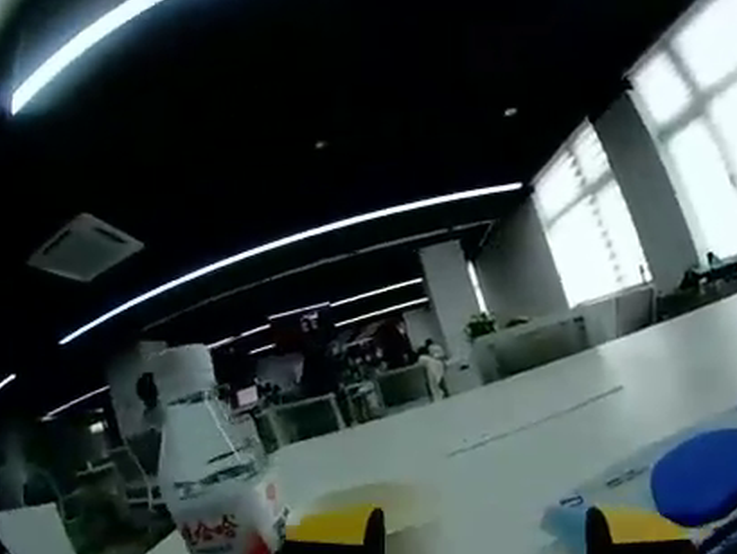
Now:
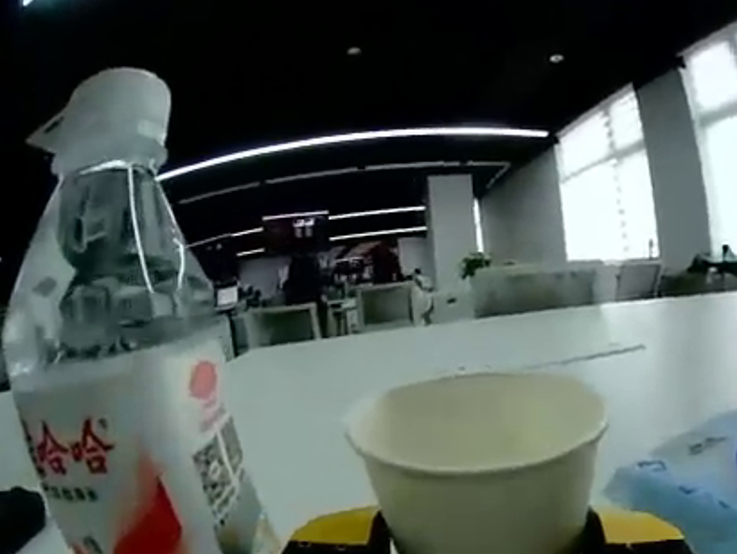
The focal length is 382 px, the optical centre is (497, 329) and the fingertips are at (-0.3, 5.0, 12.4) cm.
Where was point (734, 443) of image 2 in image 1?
[650, 471]
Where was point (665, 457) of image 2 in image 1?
[585, 493]
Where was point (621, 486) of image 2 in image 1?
[550, 523]
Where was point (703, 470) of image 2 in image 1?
[620, 498]
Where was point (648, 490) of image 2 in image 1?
[568, 523]
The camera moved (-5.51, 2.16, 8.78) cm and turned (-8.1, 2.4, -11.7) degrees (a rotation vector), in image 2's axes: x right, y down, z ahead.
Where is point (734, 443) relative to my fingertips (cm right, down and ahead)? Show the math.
In image 1: (650, 471)
Lens distortion: too large to triangulate
Depth ~ 18.8 cm
Right of the camera ~ 14.1 cm
Down from the camera ~ 6.8 cm
Offset = (right, down, depth) - fingertips = (14.1, 6.8, 18.8) - (-0.3, 5.0, 12.4) = (14.4, 1.8, 6.4) cm
Between the fingers? no
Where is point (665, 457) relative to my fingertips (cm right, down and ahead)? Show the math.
In image 1: (585, 493)
Lens distortion: too large to triangulate
Depth ~ 19.0 cm
Right of the camera ~ 9.4 cm
Down from the camera ~ 7.2 cm
Offset = (right, down, depth) - fingertips = (9.4, 7.2, 19.0) - (-0.3, 5.0, 12.4) = (9.7, 2.2, 6.6) cm
Between the fingers? no
